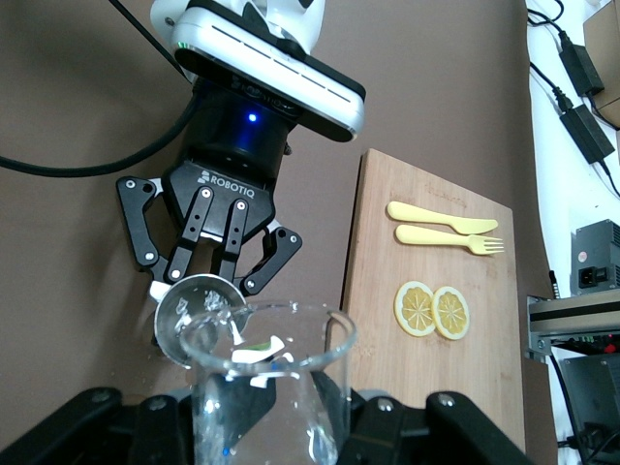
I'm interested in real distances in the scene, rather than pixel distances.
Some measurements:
Prompt: If I drew a straight line from pixel column 88, row 164 to pixel column 540, row 328, how long would it be?
Response: Around 540 mm.

Prompt: Check: pixel column 415, row 26 nearer than 300 mm to camera?
Response: no

Prompt: Pick the nearer of pixel column 595, row 173 and pixel column 540, row 328.
Response: Going with pixel column 540, row 328.

Prompt: What depth would a depth sensor at the camera report for pixel column 142, row 417?
Response: It's about 101 mm away.

Prompt: How far is pixel column 124, row 192 from me, looking through this camera?
Response: Its depth is about 234 mm.

